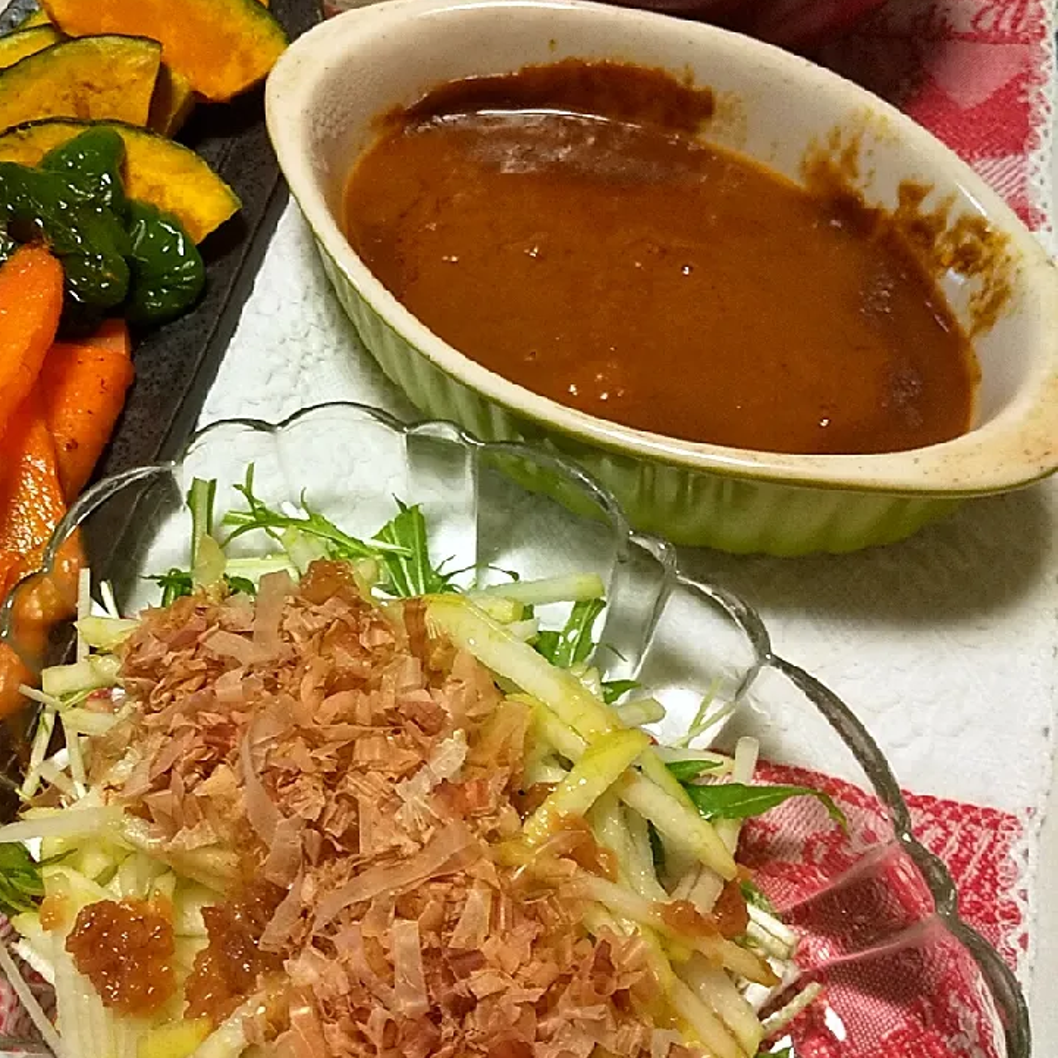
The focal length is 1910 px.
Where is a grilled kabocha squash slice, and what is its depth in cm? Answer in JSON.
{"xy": [143, 169], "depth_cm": 41.6}
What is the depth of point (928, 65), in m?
0.434
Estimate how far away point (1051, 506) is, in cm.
36.3
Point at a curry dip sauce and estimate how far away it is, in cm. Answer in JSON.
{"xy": [655, 264], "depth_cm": 37.7}
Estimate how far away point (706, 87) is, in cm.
38.3
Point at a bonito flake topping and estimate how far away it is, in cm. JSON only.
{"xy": [445, 1049], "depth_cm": 28.0}
